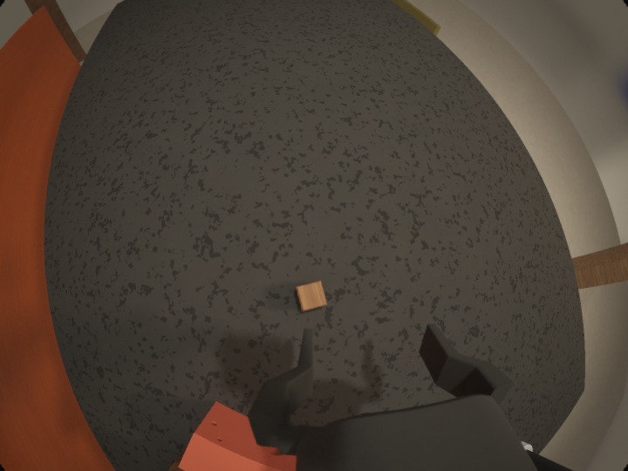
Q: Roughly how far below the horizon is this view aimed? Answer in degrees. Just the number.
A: 75
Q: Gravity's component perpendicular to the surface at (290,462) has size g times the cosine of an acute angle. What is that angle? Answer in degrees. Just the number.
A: 90
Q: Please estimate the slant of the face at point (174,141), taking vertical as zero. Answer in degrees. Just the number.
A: 90
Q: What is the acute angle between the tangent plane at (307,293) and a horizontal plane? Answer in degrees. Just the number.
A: 0
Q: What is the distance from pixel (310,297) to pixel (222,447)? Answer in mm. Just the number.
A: 144
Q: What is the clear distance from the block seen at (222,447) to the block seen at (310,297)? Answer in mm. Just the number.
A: 124
